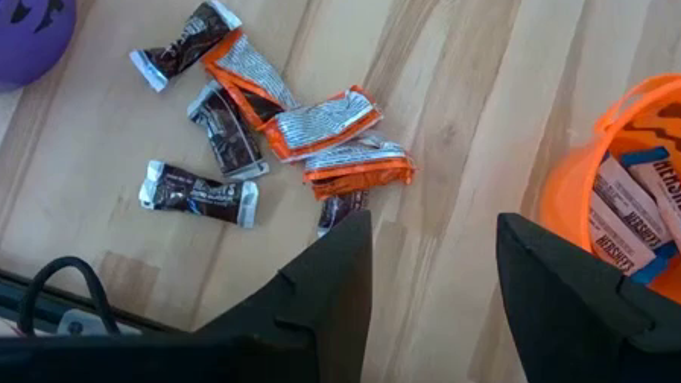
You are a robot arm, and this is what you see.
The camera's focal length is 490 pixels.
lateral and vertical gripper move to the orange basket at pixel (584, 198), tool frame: Right by 7.9 centimetres and down by 4.5 centimetres.
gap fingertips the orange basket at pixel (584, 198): 14.4 centimetres.
